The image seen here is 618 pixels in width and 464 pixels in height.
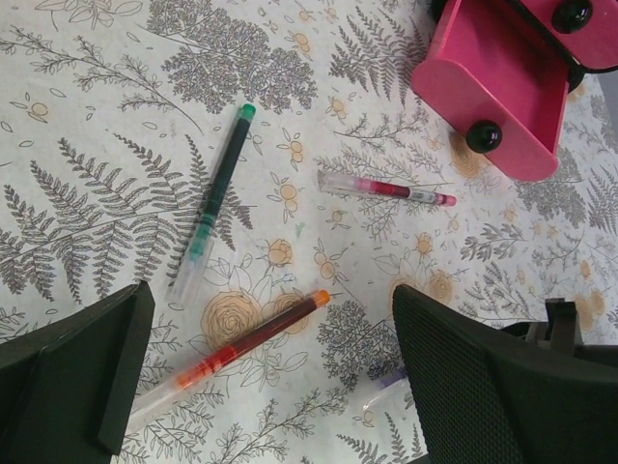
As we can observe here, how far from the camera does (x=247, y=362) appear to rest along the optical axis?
0.24 meters

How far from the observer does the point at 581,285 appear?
0.48 meters

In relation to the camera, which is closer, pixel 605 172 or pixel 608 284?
pixel 608 284

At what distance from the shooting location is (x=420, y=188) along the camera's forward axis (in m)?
0.37

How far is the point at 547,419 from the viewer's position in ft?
0.22

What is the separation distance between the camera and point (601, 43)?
0.42 m

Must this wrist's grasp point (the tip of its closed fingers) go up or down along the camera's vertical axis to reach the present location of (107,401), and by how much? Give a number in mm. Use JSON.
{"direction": "down", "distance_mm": 25}

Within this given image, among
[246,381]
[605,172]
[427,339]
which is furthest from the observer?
[605,172]

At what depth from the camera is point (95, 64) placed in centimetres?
23.3

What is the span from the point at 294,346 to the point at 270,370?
2.2cm

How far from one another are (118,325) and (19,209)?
5.01 inches

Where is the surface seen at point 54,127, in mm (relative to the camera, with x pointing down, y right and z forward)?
(-57, -137, 213)

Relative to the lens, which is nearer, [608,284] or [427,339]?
[427,339]

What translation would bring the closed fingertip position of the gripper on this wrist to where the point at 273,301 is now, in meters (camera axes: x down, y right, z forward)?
(0.024, -0.009, 0.114)

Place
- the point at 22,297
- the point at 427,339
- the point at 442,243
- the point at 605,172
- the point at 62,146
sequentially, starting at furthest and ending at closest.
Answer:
the point at 605,172
the point at 442,243
the point at 62,146
the point at 22,297
the point at 427,339

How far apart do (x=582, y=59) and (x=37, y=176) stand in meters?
0.50

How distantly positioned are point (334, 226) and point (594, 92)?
0.55 meters

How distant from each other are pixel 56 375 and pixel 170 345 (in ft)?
0.48

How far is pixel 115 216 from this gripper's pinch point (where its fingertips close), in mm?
120

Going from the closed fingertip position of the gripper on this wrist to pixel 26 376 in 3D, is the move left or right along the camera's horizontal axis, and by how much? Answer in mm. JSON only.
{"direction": "left", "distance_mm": 37}

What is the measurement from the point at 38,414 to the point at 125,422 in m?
0.05

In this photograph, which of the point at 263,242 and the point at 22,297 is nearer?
the point at 22,297

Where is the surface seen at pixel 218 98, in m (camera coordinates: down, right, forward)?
(-0.090, -0.061, 0.275)

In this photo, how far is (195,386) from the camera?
22.3 centimetres

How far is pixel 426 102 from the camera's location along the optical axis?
1.317 feet

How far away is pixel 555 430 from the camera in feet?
0.21

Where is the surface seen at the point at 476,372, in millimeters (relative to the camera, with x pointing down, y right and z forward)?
(30, 35, 89)
